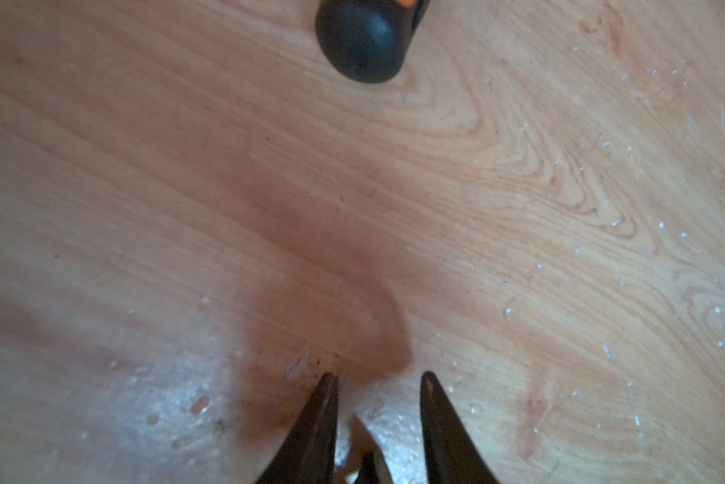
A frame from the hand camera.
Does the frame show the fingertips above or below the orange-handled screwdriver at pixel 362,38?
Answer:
below
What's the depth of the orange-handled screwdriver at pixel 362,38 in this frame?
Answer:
76 mm
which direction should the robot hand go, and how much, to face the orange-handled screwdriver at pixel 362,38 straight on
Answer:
left 4 mm; up 98 mm
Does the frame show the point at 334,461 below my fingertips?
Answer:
yes
